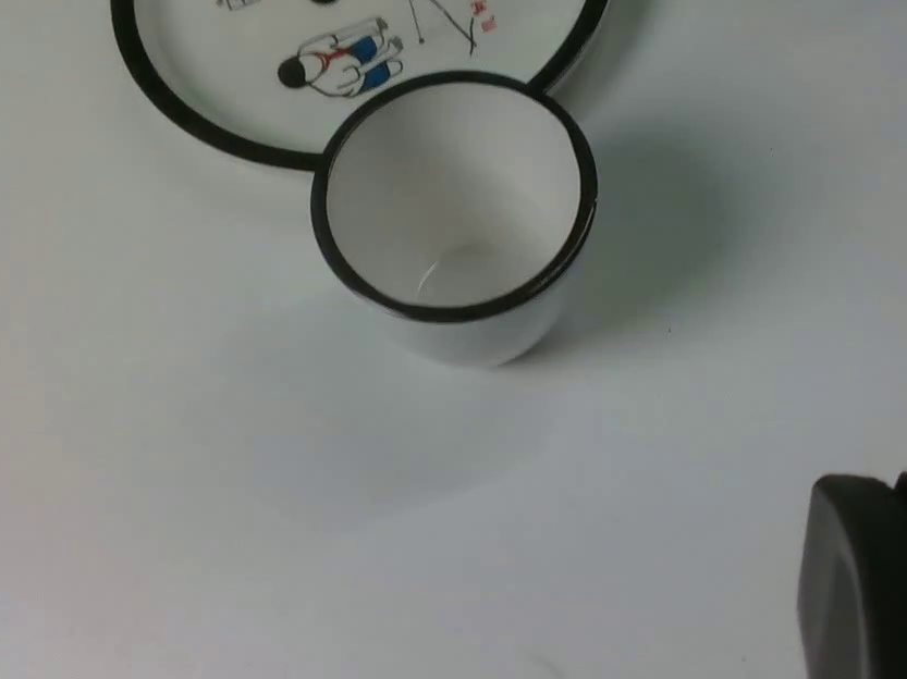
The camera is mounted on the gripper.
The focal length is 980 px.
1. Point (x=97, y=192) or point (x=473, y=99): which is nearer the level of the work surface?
point (x=97, y=192)
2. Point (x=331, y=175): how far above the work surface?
7.6cm
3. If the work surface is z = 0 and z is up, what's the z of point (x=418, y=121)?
6.8cm
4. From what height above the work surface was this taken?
30.1cm
